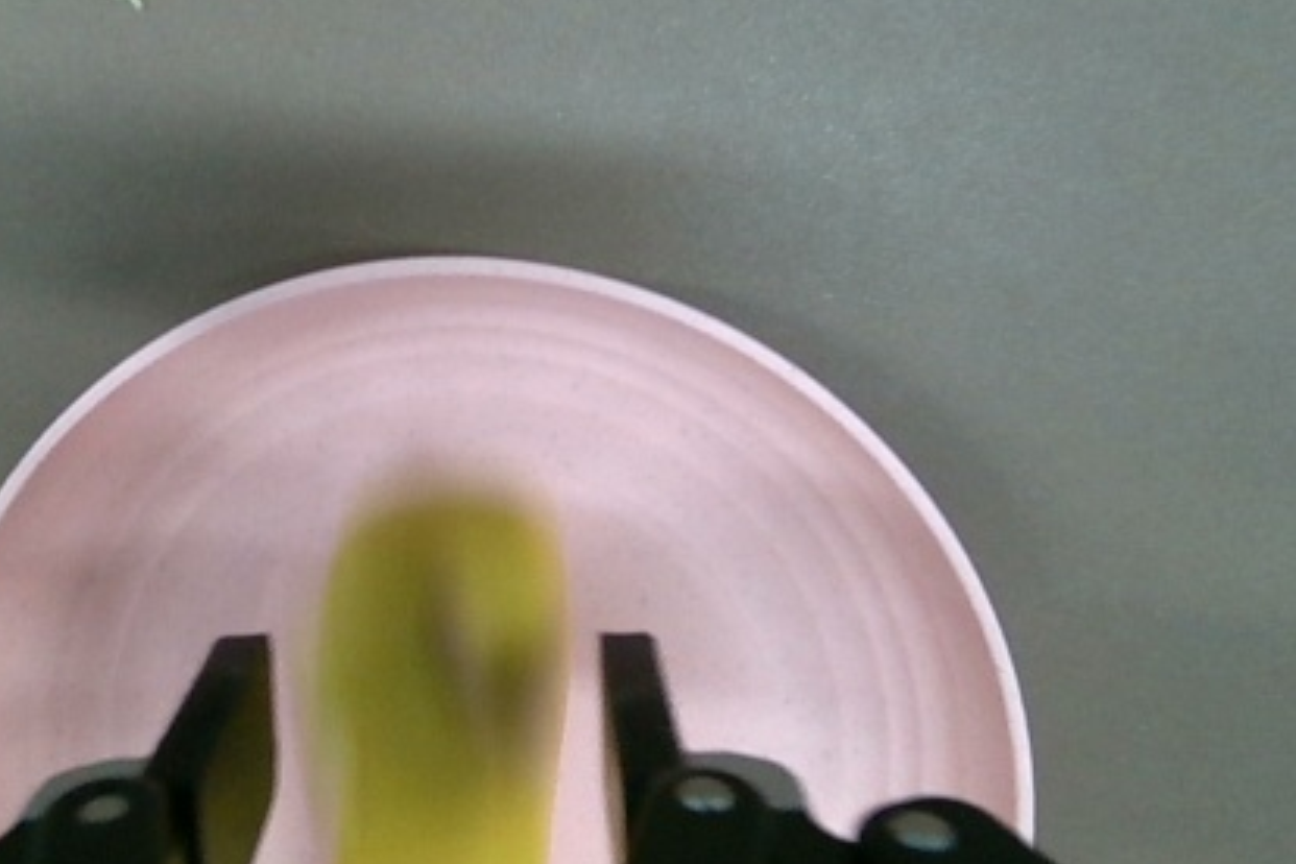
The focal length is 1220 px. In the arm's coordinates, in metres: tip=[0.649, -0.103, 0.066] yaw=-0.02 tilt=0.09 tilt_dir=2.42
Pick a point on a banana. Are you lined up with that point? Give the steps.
Banana: pixel (436, 765)
Spot straight below the gripper: (472, 601)
Error right in the image ≈ -0.005 m
Error up in the image ≈ -0.024 m
Image right, in the arm's axes = (cos(yaw), sin(yaw)) = (cos(-0.02), sin(-0.02)) = (1.000, -0.020)
Image up, in the arm's axes = (-sin(yaw), cos(yaw)) = (0.020, 1.000)
Move = error right · image right + error up · image up = -0.005 · (1.000, -0.020) + (-0.024) · (0.020, 1.000) = (-0.005, -0.024) m
New position = tip + move = (0.649, -0.103) + (-0.005, -0.024) = (0.644, -0.127) m
Length of the move = √((-0.005)² + (-0.024)²) = 0.025 m
Lined up (within 0.02 m)? 0.025 ≥ 0.02, so no
